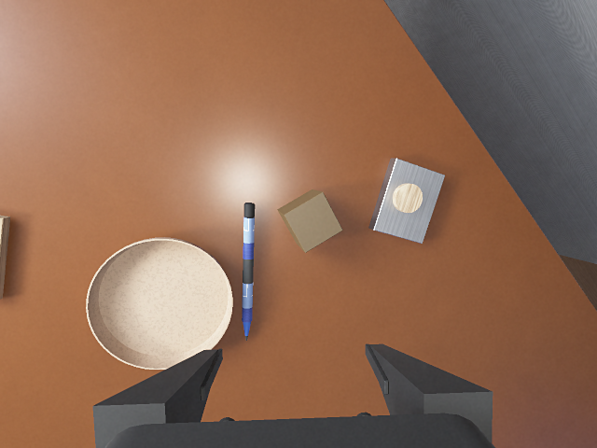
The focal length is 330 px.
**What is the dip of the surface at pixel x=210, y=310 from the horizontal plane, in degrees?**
0 deg

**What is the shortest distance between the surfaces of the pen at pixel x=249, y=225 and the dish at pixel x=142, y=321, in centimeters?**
1cm

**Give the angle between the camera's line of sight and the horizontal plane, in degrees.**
75 deg

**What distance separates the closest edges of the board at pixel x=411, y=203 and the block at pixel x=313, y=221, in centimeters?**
4cm

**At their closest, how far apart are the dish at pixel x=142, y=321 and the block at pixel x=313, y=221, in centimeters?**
6cm

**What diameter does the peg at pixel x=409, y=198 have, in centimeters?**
3cm

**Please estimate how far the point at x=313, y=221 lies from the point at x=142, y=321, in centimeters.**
17cm

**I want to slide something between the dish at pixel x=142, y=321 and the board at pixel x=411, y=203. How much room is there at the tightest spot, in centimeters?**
14cm

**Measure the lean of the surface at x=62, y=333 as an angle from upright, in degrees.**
90 deg

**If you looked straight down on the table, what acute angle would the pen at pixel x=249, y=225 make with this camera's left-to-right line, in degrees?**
87 deg

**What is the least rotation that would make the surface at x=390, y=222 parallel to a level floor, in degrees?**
0 deg

